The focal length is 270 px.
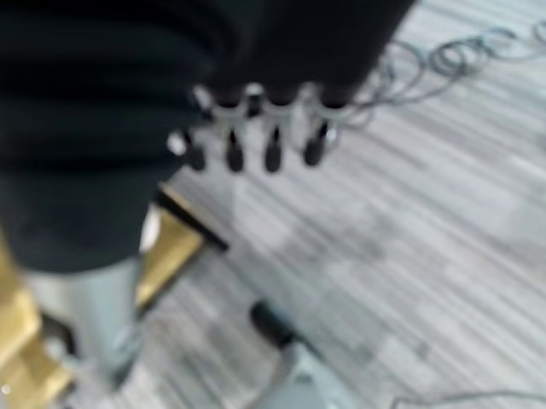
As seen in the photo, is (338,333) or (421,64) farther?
(421,64)

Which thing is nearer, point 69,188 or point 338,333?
point 69,188

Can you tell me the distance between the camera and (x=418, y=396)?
0.534 m

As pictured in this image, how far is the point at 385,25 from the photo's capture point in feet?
0.237

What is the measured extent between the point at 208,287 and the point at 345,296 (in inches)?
12.88

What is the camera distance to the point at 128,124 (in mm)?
78

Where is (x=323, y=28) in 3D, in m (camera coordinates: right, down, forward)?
(0.017, -0.050, 0.072)

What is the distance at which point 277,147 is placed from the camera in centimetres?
15.7

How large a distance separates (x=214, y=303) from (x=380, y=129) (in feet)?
2.142

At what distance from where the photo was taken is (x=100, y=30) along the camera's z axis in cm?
6.7

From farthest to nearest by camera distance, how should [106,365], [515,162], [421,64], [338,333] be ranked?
[421,64], [515,162], [338,333], [106,365]

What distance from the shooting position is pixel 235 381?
59.0cm

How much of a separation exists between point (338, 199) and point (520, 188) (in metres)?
0.438

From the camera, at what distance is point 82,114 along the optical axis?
3.04 inches

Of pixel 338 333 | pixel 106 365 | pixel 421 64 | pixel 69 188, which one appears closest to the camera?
pixel 69 188

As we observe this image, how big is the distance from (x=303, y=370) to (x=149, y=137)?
12.82 inches

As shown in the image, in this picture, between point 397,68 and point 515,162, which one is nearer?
point 515,162

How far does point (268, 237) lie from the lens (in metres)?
0.692

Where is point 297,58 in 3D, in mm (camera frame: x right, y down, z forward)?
(11, -47, 80)

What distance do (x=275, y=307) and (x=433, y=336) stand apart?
338mm

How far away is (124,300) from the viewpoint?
0.356ft

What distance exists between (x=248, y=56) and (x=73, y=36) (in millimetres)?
44

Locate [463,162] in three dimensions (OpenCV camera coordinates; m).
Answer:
(0.527, -0.143, 0.700)
